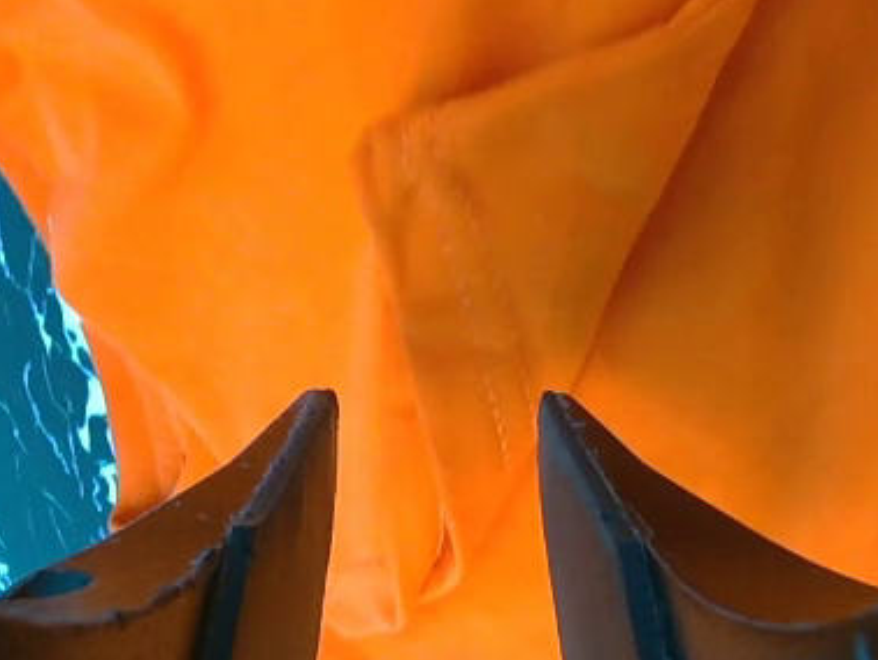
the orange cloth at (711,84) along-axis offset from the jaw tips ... 26 millimetres.
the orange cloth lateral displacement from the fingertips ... 40 millimetres right.
